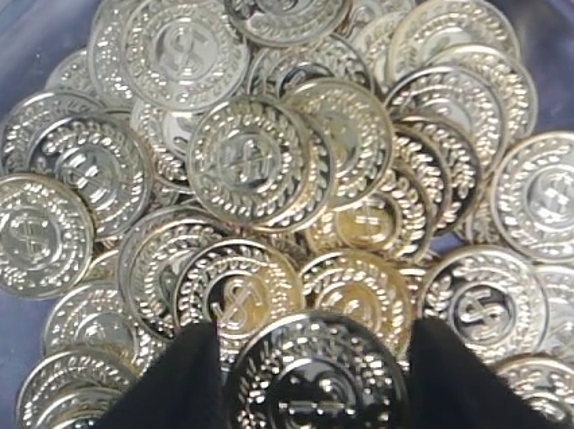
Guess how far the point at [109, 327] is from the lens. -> 17.8 centimeters
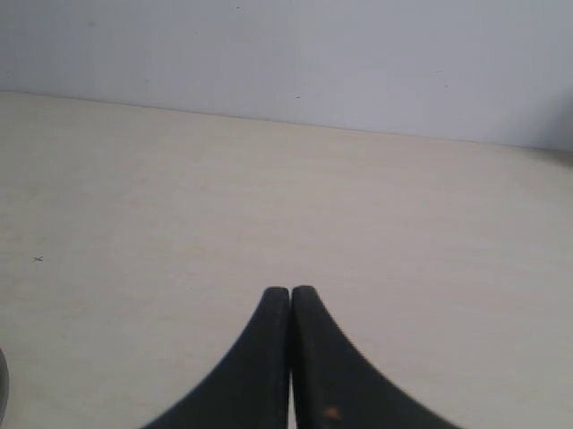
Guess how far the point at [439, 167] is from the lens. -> 57.8 centimeters
